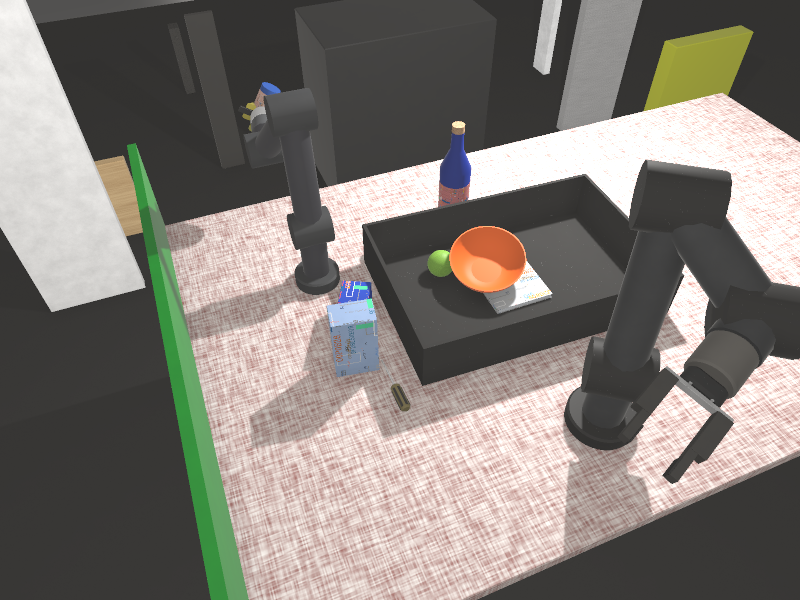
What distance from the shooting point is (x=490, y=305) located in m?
1.435

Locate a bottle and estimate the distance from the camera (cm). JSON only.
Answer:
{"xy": [455, 170], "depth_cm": 146.9}

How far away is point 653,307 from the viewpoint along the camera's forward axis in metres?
0.972

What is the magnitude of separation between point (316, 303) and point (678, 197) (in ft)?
2.752

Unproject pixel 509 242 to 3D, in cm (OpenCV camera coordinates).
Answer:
(25.9, -13.6, 147.2)

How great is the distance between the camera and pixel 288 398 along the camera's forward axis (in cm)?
126.3

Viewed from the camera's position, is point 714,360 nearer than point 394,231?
Yes

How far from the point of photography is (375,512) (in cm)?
109.5

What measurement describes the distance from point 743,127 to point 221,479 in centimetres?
185.9

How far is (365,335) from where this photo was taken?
1.222 meters

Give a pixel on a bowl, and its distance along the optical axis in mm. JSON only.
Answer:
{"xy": [487, 259], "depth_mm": 1491}

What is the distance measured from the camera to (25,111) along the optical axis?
6.731 ft

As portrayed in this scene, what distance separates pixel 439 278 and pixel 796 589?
4.747 ft

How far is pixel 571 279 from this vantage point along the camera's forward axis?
1.493 m

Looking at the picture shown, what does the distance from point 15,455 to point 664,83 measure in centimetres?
334.4

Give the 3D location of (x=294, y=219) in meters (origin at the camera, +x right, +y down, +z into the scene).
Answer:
(-0.227, -0.173, 1.339)

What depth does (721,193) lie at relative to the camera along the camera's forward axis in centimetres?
84.7

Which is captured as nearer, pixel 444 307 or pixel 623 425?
pixel 623 425

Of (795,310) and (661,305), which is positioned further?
(661,305)
